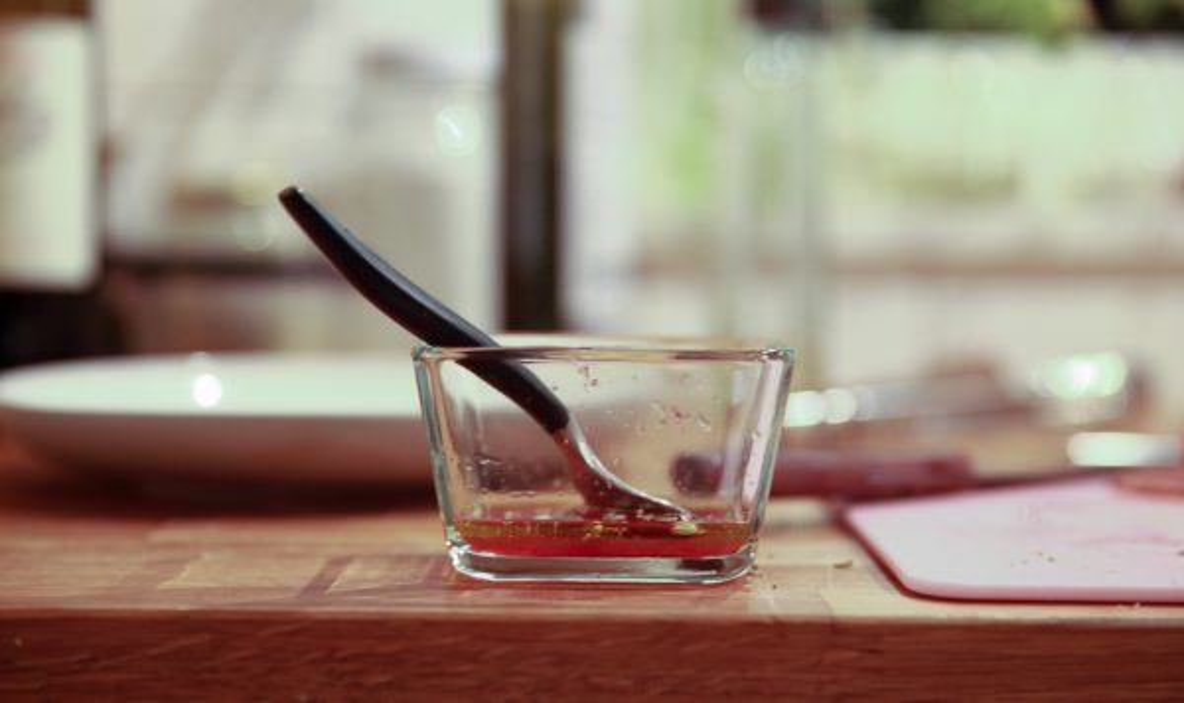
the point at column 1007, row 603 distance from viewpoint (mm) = 540
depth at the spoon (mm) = 576
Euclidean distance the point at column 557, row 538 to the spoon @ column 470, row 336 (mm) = 58
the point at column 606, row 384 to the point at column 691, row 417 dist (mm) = 24
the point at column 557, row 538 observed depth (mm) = 561
